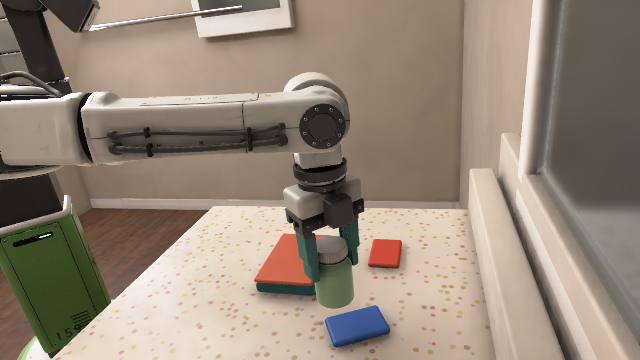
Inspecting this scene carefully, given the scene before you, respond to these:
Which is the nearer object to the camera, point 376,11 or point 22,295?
point 22,295

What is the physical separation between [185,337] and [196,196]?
2.685m

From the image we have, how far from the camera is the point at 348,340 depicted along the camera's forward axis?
576mm

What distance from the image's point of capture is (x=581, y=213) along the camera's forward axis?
43.4cm

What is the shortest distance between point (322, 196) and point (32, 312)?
3.520 feet

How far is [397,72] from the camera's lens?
242.2cm

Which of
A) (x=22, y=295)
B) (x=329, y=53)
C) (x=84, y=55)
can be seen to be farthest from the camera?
(x=84, y=55)

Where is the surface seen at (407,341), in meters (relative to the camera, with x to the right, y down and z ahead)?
(0.128, 0.236, 0.574)

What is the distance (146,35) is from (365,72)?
1.552m

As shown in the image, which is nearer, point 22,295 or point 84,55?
point 22,295

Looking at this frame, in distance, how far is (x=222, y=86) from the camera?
2.750 metres

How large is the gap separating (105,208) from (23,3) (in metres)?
3.323

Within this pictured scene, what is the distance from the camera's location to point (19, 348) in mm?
1959

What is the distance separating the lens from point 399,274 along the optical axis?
719 mm

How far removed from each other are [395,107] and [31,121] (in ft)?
7.575

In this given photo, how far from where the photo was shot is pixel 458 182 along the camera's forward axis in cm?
260.6

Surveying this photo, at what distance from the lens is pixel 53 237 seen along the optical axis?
107.3cm

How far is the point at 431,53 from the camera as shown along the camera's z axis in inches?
91.76

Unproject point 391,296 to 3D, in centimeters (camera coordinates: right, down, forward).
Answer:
(12.1, 19.7, 66.7)

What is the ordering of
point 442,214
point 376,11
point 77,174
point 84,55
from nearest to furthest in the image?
point 442,214, point 376,11, point 84,55, point 77,174

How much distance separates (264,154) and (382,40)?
1142 millimetres

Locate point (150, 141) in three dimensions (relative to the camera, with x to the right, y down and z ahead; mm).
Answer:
(-161, -37, 374)

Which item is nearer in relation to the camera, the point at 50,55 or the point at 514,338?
the point at 514,338
